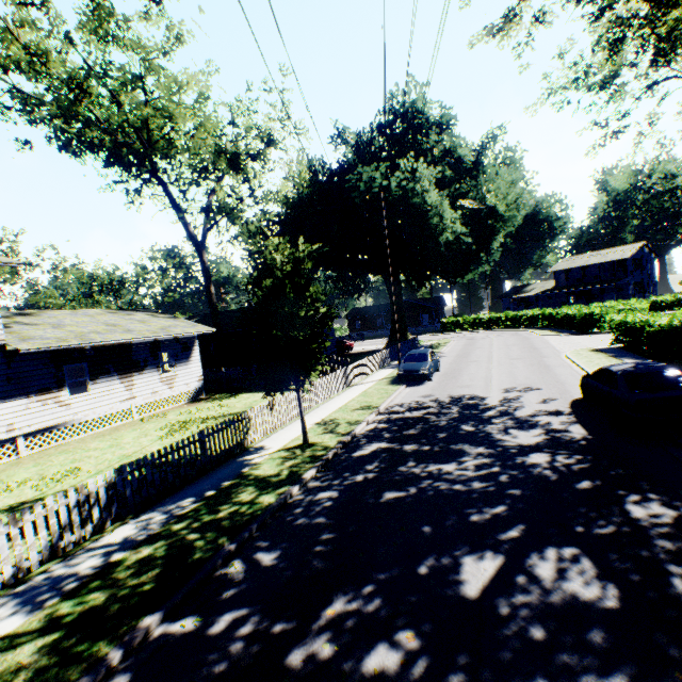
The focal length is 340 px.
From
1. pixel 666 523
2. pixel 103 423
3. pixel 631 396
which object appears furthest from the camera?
pixel 103 423

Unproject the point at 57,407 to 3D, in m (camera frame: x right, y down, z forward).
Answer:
(-13.11, 3.07, 15.74)

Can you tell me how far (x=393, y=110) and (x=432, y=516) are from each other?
126ft

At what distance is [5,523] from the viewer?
8.77 m

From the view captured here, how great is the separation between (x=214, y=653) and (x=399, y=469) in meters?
5.66

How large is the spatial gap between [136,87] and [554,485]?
30990mm

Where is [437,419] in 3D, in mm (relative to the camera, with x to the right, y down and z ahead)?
(3621, 2941, 12805)

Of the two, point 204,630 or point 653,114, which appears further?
point 653,114

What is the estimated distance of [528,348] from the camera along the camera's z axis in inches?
1075

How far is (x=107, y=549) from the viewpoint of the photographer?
693 centimetres

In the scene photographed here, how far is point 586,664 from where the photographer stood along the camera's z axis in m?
3.78

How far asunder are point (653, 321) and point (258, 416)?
20637mm

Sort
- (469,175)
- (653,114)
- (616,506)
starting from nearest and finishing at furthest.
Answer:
(616,506), (653,114), (469,175)

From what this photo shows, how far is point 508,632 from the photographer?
14.0ft

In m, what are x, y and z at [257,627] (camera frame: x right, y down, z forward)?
(-1.18, 4.02, 4.80)

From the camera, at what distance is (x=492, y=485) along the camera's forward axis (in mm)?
7699

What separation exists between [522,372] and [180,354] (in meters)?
20.8

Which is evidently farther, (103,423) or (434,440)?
(103,423)

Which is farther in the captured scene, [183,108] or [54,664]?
[183,108]

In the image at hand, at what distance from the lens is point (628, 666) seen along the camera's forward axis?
371cm

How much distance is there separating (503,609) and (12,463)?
59.8 ft

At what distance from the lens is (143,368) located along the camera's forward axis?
776 inches

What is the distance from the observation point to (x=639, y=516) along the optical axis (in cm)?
607
